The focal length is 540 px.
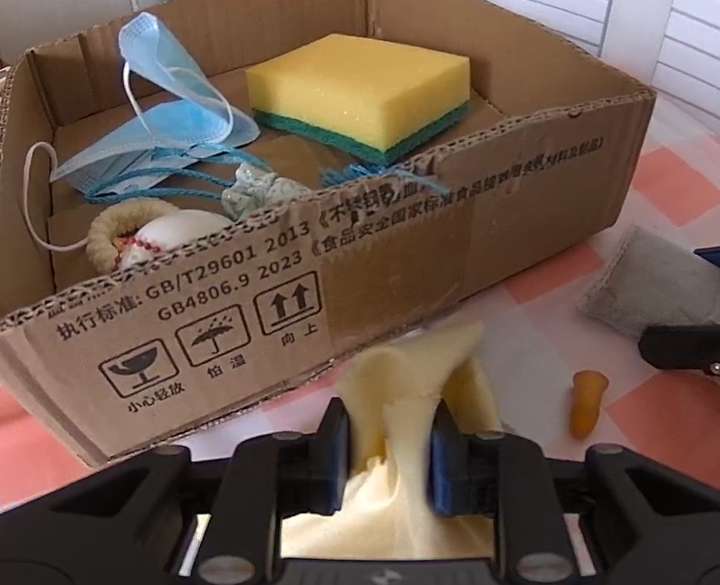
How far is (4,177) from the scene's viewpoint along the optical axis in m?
0.173

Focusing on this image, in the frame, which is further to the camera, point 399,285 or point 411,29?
point 411,29

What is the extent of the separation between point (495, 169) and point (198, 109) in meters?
0.156

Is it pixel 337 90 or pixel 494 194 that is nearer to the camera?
pixel 494 194

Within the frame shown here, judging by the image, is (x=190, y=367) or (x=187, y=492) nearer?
(x=187, y=492)

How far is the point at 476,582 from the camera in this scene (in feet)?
0.191

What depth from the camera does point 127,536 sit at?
6.5 centimetres

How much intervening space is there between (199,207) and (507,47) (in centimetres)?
17.4

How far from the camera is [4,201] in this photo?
165mm

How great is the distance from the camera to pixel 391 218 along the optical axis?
155 mm

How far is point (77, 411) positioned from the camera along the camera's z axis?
0.462ft

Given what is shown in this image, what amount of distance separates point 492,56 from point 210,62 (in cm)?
18.5

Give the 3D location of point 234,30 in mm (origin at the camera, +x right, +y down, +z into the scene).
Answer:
(-85, -173, 323)

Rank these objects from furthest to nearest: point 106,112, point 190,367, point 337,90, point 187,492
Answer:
point 106,112 → point 337,90 → point 190,367 → point 187,492

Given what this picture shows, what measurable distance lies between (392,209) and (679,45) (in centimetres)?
36.2

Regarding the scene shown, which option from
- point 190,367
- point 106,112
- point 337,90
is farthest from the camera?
point 106,112

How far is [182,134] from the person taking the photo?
247 millimetres

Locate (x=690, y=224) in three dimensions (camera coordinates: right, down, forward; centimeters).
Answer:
(17.4, -3.6, 24.5)

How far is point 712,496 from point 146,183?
0.234 meters

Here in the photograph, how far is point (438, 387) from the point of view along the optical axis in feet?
0.433

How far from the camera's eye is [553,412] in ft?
0.597

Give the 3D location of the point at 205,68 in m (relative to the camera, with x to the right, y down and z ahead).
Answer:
(-0.105, -0.149, 0.331)

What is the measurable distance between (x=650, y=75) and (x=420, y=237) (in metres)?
0.352
